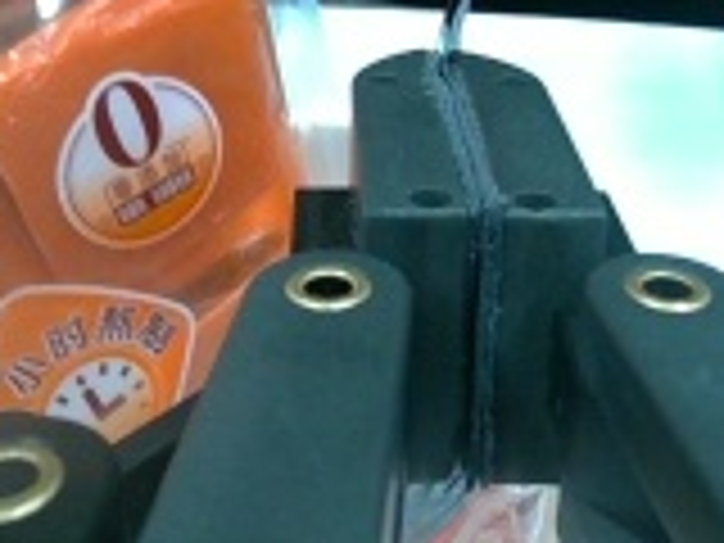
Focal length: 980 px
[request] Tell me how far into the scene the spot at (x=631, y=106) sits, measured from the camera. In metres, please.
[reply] I'd estimate 0.375 metres.
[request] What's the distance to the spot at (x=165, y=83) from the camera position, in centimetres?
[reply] Maybe 18.4 centimetres.
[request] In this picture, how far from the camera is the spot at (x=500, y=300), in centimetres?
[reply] Roughly 9.1 centimetres.
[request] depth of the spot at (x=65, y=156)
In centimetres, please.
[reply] Close to 17.9 centimetres.
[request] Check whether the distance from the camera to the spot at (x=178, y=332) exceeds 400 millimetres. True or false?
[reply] False
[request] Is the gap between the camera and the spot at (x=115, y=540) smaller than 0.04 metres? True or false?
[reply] False
